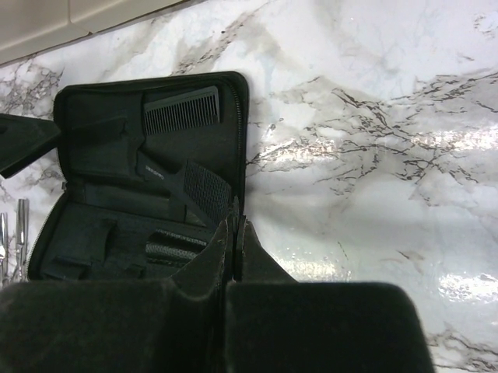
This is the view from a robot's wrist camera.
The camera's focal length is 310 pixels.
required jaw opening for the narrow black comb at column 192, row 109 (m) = 0.028
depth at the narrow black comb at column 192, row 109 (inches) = 9.5
